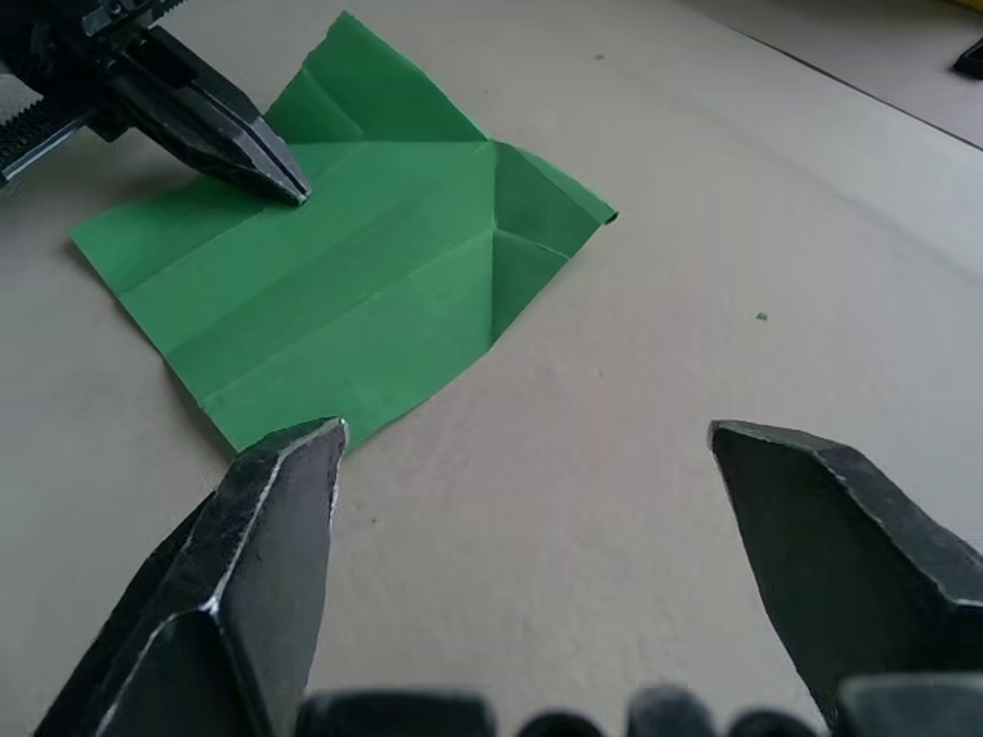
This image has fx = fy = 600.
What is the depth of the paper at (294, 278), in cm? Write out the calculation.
Physical size ≈ 14.4 cm
Opposite edges: (177, 372), (480, 131)
Apparent size = sqrt((480 - 177)^2 + (372 - 131)^2) = 387 px
Distance = focal length * physical size / apparent size = 600 * 14.4 / 387 = 22.3 cm
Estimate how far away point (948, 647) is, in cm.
5.8
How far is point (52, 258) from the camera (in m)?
0.222
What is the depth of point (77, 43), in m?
0.194
